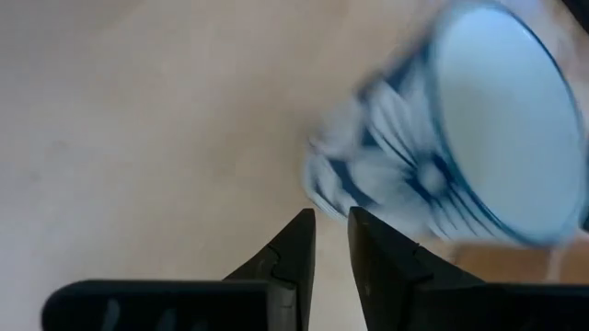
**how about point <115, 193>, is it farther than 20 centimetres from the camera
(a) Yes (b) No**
(b)

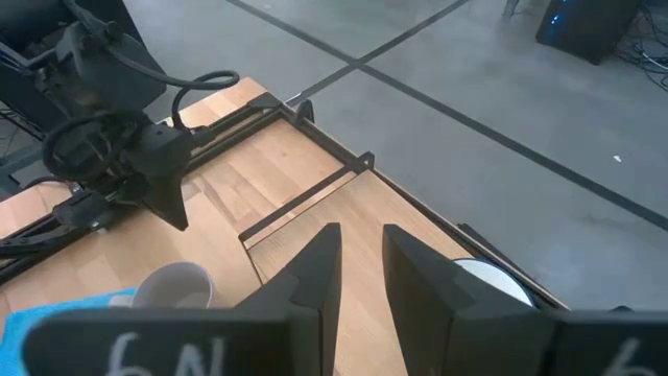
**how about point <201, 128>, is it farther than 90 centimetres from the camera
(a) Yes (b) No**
(b)

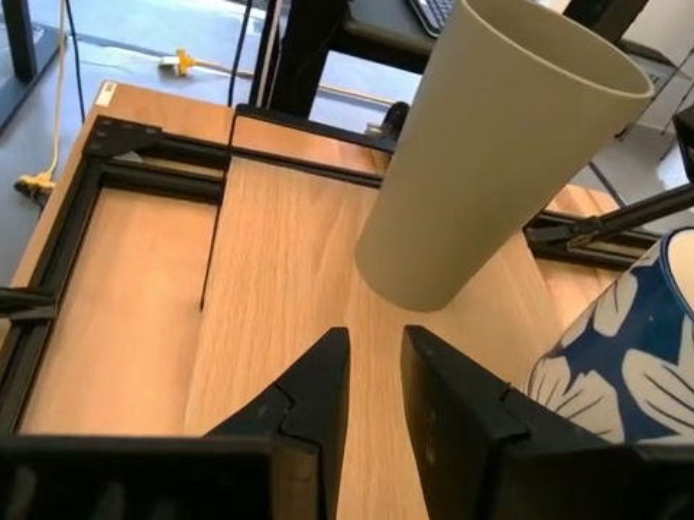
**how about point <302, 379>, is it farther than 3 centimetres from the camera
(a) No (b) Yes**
(b)

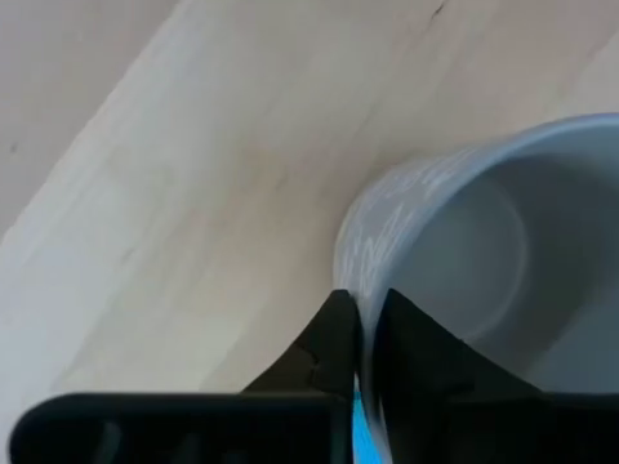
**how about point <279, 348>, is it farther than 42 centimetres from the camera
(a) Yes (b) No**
(b)

